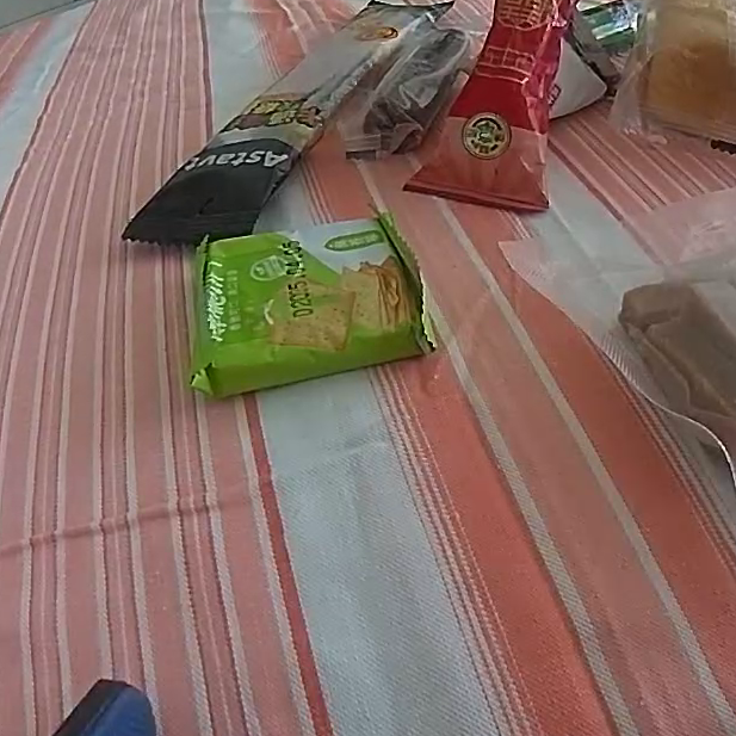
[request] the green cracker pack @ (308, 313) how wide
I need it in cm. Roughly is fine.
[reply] I'd put it at 5 cm.
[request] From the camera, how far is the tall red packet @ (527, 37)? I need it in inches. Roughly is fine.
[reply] About 7 in.
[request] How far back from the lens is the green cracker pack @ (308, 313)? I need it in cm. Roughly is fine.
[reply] About 16 cm.
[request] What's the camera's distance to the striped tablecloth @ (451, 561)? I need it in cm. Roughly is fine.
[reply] Estimated at 13 cm.
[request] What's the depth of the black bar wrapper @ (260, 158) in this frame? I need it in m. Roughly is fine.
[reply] About 0.20 m.
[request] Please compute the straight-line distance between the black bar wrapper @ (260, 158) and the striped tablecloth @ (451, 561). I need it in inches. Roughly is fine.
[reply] approx 6 in
